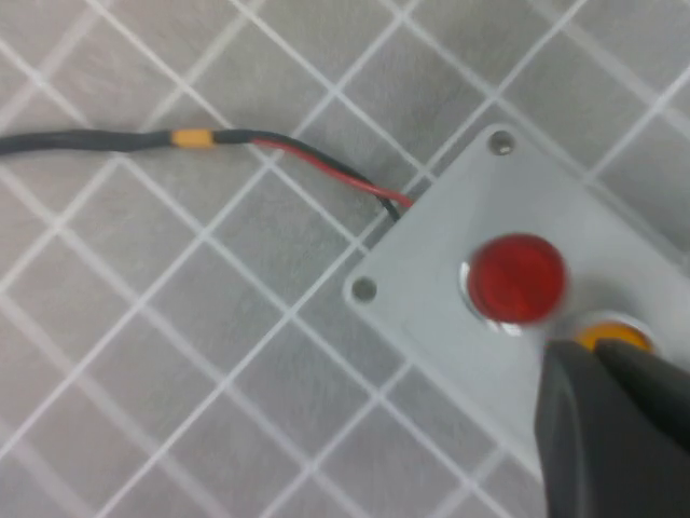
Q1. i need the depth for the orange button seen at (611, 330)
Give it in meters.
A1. 0.188 meters

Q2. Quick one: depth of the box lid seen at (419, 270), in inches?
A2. 8.1 inches

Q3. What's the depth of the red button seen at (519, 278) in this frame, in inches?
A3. 7.5 inches

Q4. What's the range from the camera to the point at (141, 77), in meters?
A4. 0.287 meters

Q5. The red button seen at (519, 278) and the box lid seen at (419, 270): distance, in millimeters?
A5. 31 millimeters

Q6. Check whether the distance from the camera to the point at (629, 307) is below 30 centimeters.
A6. yes

